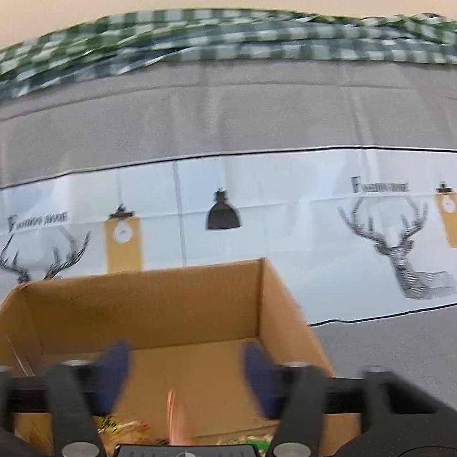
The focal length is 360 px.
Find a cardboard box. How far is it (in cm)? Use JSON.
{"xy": [186, 322], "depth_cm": 40.4}
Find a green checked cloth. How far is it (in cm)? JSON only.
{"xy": [117, 44], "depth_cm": 52.5}
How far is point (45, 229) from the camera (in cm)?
58.7
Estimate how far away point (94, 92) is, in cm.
55.3
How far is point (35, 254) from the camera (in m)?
0.585
